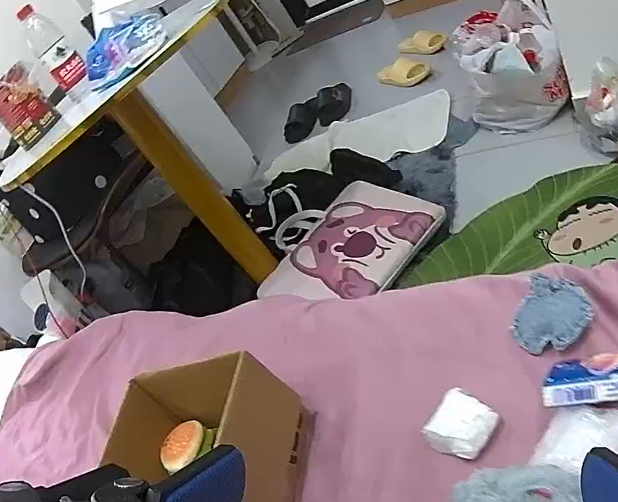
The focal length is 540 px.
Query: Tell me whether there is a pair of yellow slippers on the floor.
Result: Yes, a pair of yellow slippers is on the floor.
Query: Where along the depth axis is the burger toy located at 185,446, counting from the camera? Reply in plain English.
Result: Seen from the camera, the burger toy located at 185,446 lies at a depth of 45.7cm.
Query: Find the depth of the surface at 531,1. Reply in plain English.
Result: The surface at 531,1 appears at a camera distance of 118.8cm.
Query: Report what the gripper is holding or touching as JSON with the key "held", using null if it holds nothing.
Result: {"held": null}
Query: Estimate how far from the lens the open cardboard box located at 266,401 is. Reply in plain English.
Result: The distance from the camera to the open cardboard box located at 266,401 is 40.2cm.
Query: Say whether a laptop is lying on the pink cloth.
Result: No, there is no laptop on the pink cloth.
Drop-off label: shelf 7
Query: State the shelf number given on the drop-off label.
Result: The drop-off label gives shelf 7.
